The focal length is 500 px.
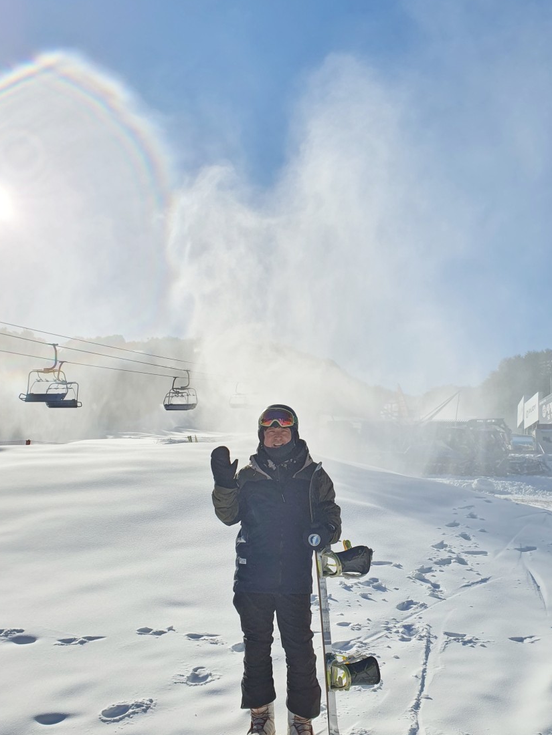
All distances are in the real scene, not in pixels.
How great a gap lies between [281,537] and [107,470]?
5732mm

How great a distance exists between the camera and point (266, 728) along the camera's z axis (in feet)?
8.11

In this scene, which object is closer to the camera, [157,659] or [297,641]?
[297,641]

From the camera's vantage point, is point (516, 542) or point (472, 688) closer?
point (472, 688)

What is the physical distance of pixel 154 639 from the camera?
3.51m

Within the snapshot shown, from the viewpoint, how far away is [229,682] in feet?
9.96

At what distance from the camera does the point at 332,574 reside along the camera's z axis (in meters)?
2.59

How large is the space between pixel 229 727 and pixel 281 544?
1.01 meters

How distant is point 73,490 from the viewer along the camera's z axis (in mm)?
6530

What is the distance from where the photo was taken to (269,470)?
2.77 meters

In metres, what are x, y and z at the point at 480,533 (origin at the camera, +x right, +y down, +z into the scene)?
(2.97, 2.45, 7.27)

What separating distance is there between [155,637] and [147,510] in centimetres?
264

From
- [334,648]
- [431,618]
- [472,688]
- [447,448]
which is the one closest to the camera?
[472,688]

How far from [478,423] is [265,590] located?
29791 millimetres

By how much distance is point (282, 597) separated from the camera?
8.54ft

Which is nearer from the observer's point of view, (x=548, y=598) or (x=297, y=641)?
(x=297, y=641)

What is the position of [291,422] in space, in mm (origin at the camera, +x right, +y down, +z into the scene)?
(87, 322, 2849)

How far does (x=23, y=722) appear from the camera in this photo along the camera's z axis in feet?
8.07

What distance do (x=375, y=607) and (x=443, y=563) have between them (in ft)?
5.91

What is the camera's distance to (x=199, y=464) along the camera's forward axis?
28.7ft

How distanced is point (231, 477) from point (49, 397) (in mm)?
19510

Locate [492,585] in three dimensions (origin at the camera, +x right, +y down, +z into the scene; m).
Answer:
(2.27, 2.31, 5.21)

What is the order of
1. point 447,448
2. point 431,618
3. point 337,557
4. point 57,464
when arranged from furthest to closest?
1. point 447,448
2. point 57,464
3. point 431,618
4. point 337,557
